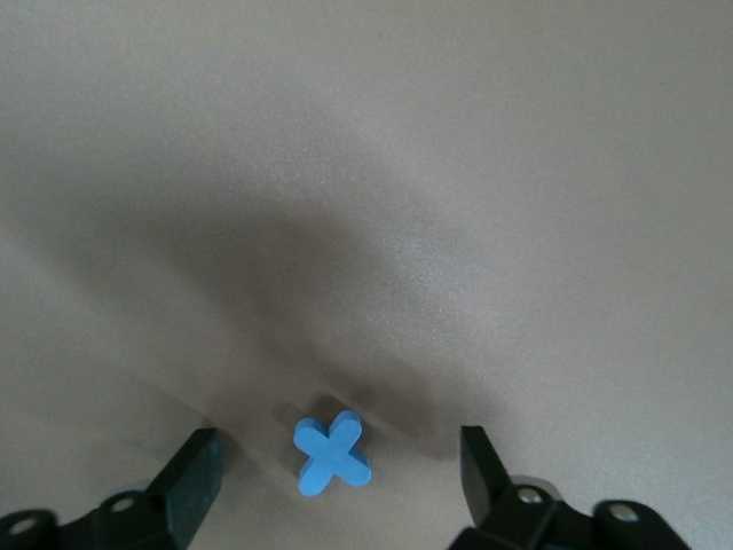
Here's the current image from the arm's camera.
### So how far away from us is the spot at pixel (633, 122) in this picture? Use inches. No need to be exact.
6 inches.

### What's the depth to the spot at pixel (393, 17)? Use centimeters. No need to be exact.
14 centimeters.

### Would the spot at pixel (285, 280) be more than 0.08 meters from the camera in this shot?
Yes.

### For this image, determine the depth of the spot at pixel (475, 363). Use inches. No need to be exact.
6 inches.

